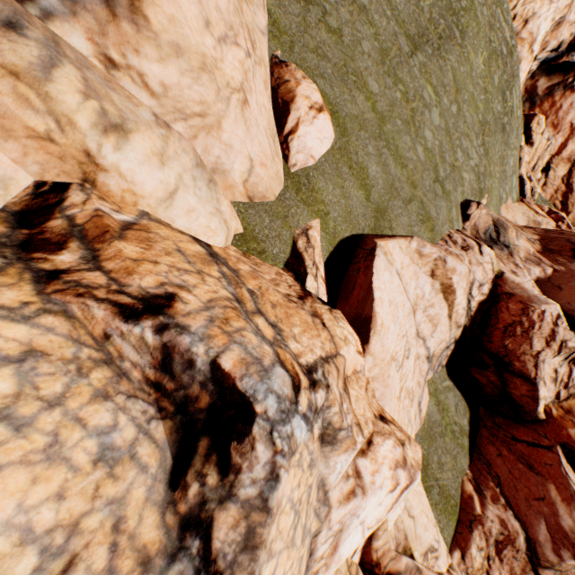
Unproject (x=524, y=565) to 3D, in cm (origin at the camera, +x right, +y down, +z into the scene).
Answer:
(868, 1020, 1055)

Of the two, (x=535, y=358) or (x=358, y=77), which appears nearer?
(x=358, y=77)

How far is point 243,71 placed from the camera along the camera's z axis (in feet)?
24.1

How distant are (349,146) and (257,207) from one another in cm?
527

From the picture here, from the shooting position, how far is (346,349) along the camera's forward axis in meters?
5.96

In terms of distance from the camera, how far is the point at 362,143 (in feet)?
36.9

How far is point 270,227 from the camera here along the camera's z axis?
7.78 meters

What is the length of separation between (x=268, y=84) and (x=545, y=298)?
15213 mm

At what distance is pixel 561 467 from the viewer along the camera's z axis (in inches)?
486

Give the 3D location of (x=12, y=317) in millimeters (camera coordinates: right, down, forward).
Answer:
(-2348, 257, 2451)

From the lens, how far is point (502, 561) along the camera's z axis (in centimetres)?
1056

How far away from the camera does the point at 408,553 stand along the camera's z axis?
28.3 feet

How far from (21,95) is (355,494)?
691cm

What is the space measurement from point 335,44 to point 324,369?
44.2ft

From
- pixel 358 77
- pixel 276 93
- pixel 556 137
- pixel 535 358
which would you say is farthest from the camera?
pixel 556 137

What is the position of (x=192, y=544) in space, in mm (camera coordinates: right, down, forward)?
(-828, 2241, 2512)

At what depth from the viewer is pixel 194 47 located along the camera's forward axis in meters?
6.19

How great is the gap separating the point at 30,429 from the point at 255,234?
19.5 ft

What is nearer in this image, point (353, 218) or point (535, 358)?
point (353, 218)

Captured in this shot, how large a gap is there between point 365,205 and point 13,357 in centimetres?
1047

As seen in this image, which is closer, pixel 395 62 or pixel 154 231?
pixel 154 231

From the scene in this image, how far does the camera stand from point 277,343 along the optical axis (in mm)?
4223

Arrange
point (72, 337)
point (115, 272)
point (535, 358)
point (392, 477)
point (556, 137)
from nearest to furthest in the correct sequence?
1. point (72, 337)
2. point (115, 272)
3. point (392, 477)
4. point (535, 358)
5. point (556, 137)
